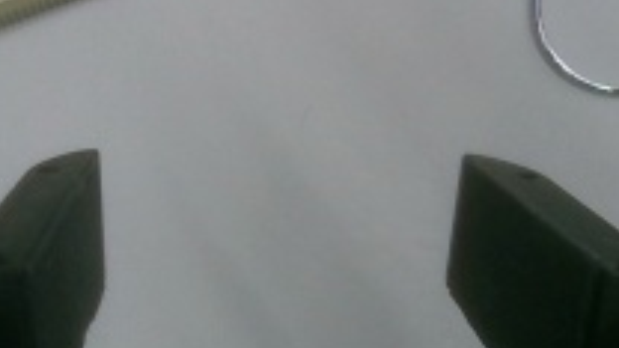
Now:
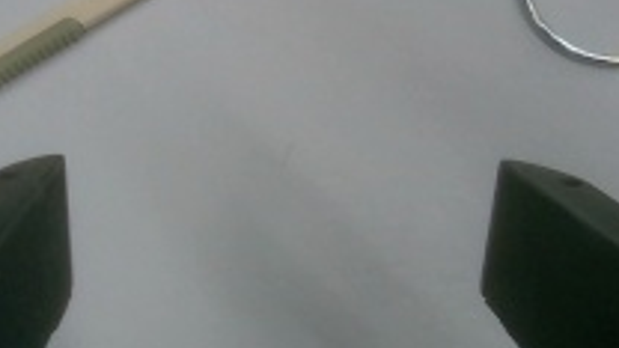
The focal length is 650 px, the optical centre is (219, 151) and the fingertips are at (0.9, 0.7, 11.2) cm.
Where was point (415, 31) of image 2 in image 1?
[435, 30]
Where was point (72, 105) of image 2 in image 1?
[120, 36]
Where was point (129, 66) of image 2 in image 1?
[178, 11]
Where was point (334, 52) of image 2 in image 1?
[362, 35]
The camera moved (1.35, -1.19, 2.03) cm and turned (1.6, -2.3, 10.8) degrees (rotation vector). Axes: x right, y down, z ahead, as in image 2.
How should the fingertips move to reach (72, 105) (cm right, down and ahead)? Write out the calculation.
In image 1: (120, 36)
Lens distortion: small
Without the rotation = (120, 36) rotated by (-1.6, 2.3, -10.8) degrees = (129, 73)
Disparity in x = 129 − 72 = 57 px
Pixels from centre = 129 − 219 = -90 px
Depth = (focal length × move right − pixels from centre × move ahead) ÷ disparity = (650 × 1.35 − (-90) × 2.03) ÷ 57 = (877.5 − (-182.7)) ÷ 57 = 1060.2 ÷ 57 = 18.6 cm
Right of the camera = (x − centre x) × depth ÷ focal length = (72 − 219) × 18.6 ÷ 650 = -4.2 cm
Down from the camera = (y − centre y) × depth ÷ focal length = (105 − 151) × 18.6 ÷ 650 = -1.3 cm
Offset = (right, down, depth) − fingertips = (-4.2, -1.3, 18.6) − (0.9, 0.7, 11.2) = (-5.1, -2.0, 7.4) cm
Between the fingers? no
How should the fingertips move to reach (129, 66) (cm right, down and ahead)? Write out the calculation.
In image 1: (178, 11)
Lens distortion: small
Without the rotation = (178, 11) rotated by (-1.6, 2.3, -10.8) degrees = (181, 38)
Disparity in x = 181 − 129 = 52 px
Pixels from centre = 181 − 219 = -38 px
Depth = (focal length × move right − pixels from centre × move ahead) ÷ disparity = (650 × 1.35 − (-38) × 2.03) ÷ 52 = (877.5 − (-77.14)) ÷ 52 = 954.64 ÷ 52 = 18.4 cm
Right of the camera = (x − centre x) × depth ÷ focal length = (129 − 219) × 18.4 ÷ 650 = -2.5 cm
Down from the camera = (y − centre y) × depth ÷ focal length = (66 − 151) × 18.4 ÷ 650 = -2.4 cm
Offset = (right, down, depth) − fingertips = (-2.5, -2.4, 18.4) − (0.9, 0.7, 11.2) = (-3.4, -3.1, 7.2) cm
Between the fingers? no
